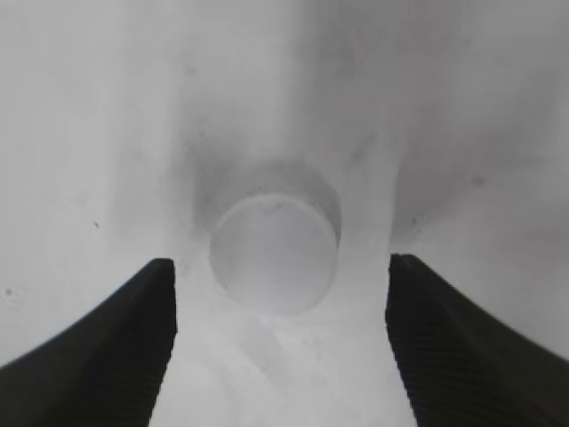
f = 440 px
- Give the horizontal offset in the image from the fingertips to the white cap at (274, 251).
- Left: 0.2 cm.
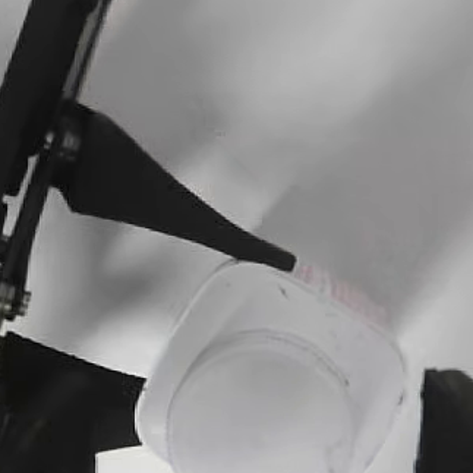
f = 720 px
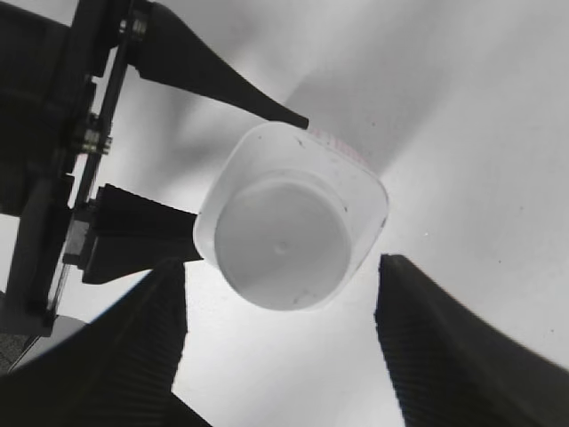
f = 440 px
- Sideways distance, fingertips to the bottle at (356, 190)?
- Right: 2.5 cm.
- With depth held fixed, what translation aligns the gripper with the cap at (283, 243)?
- Right: 0.0 cm, up: 1.2 cm.
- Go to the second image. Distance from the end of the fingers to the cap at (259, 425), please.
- 2.8 cm.
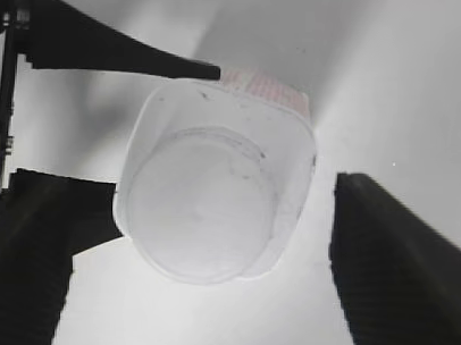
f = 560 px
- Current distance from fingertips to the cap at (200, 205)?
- 2.7 cm.
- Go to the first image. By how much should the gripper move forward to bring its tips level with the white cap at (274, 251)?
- 2.1 cm.
